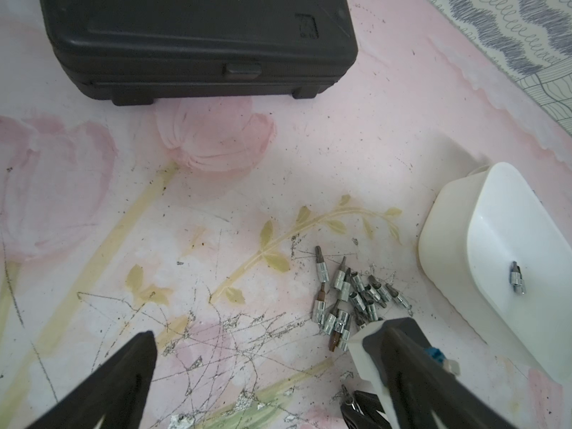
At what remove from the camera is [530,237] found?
367 millimetres

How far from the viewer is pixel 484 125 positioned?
0.420 meters

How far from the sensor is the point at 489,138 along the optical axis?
16.70 inches

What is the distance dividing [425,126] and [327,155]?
0.583 ft

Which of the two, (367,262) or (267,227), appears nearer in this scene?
(267,227)

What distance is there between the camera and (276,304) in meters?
0.228

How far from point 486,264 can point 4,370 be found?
1.719 feet

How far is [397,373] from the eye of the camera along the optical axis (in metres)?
0.091

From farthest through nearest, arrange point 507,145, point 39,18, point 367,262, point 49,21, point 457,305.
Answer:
point 507,145, point 457,305, point 367,262, point 39,18, point 49,21

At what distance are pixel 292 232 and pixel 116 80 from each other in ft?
0.594

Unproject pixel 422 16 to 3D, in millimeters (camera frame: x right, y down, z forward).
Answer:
(207, -284, 379)

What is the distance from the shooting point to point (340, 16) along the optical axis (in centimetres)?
21.2

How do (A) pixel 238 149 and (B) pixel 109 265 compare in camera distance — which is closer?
(B) pixel 109 265

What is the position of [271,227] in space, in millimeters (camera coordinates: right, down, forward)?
(-15, 11, 233)

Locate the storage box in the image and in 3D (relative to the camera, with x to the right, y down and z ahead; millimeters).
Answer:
(450, 266), at (174, 52, 273)

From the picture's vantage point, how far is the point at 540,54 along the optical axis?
463 millimetres

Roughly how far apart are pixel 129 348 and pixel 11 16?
24.2 centimetres

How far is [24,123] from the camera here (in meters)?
0.155
